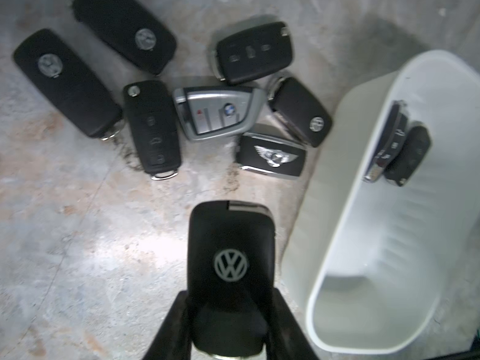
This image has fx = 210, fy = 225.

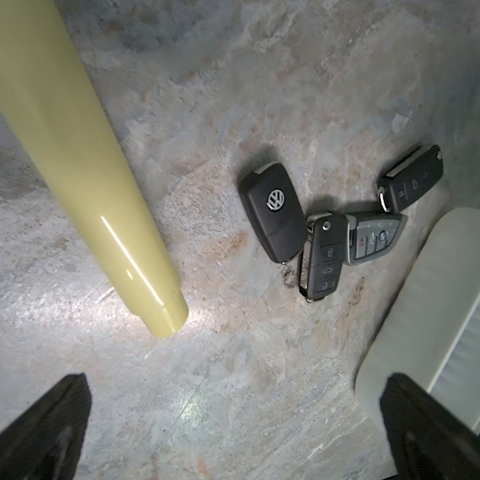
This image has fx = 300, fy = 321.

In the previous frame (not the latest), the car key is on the left.
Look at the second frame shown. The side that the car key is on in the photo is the right.
